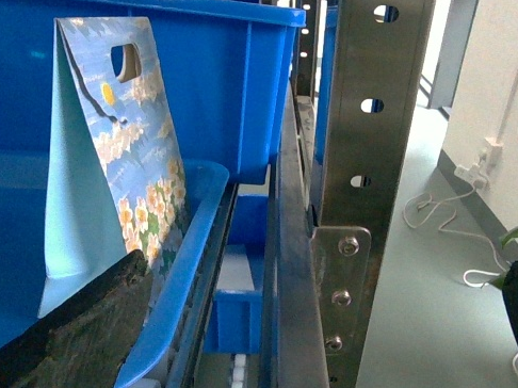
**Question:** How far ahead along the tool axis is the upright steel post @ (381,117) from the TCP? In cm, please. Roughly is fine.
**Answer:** Roughly 15 cm.

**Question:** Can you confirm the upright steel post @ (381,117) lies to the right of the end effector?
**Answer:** Yes.

